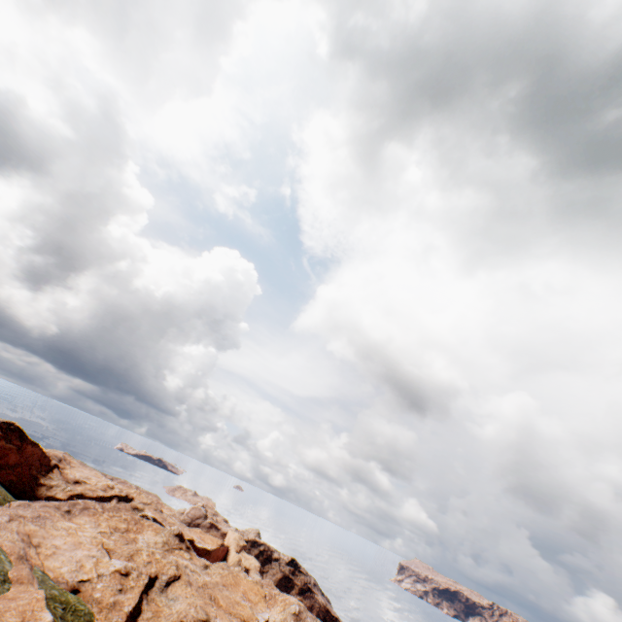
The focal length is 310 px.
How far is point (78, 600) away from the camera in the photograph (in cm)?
3034

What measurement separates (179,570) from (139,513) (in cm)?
2436

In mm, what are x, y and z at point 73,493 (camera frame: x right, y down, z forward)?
(-46441, 35614, 60781)

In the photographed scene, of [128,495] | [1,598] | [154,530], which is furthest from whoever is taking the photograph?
[128,495]

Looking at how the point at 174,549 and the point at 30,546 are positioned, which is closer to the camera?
the point at 30,546

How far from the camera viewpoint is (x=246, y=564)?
247 feet

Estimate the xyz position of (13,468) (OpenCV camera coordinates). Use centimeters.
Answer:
(-4981, 2641, 5200)

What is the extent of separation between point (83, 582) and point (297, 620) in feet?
141

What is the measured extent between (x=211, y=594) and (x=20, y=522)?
83.8 ft

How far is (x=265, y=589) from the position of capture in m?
63.7

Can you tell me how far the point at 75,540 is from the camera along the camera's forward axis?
38.5m

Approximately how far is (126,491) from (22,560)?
50839 millimetres

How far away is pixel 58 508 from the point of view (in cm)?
4641

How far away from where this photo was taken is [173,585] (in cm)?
3903

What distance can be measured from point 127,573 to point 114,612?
19.6 feet

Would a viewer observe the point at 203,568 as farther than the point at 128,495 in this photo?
No

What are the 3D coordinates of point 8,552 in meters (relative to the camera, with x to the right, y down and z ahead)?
(-28.31, 22.58, 29.08)

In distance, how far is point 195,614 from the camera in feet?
110

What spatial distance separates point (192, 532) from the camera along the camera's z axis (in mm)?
74750

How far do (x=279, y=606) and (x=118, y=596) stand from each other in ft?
136

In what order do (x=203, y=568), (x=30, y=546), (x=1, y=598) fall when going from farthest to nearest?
(x=203, y=568) → (x=30, y=546) → (x=1, y=598)

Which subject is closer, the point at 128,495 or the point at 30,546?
the point at 30,546

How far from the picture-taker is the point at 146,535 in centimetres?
5384
